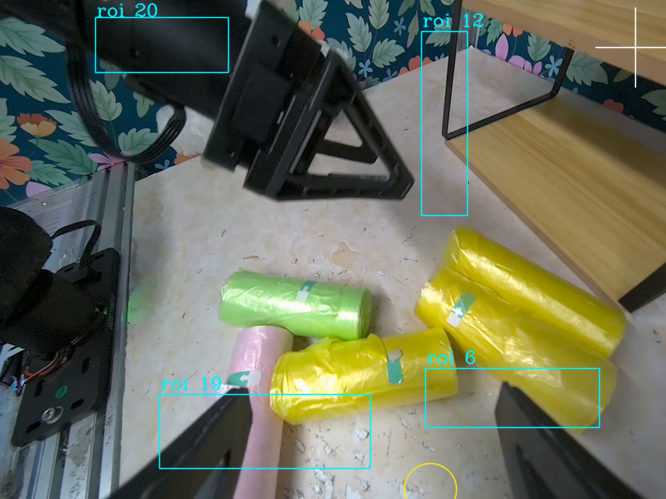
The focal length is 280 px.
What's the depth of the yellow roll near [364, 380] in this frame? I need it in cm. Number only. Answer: 20.3
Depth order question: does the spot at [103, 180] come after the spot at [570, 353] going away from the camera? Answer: Yes
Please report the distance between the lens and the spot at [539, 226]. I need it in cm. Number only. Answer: 28.3
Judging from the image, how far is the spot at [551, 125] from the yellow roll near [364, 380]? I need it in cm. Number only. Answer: 42.3
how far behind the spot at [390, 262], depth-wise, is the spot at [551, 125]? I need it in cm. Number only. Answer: 5.8
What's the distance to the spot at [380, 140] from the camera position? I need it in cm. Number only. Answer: 14.9
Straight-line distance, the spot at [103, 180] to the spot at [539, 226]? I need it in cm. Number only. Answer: 66.6
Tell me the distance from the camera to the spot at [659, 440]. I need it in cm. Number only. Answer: 17.6
